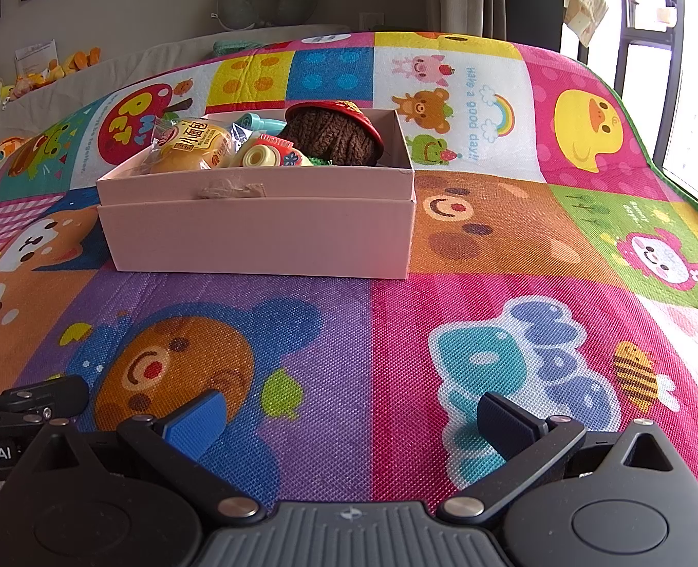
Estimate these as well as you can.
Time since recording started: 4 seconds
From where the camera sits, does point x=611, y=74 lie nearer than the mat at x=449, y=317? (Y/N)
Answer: N
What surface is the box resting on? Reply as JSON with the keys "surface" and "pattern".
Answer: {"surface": "mat", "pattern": "colourful patchwork with cartoon animals"}
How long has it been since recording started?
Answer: 4 seconds
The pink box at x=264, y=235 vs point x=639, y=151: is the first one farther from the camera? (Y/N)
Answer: N
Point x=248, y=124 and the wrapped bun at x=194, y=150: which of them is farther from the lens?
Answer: point x=248, y=124
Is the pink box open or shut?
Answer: The pink box is open at the top.
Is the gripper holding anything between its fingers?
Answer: No, it's empty.
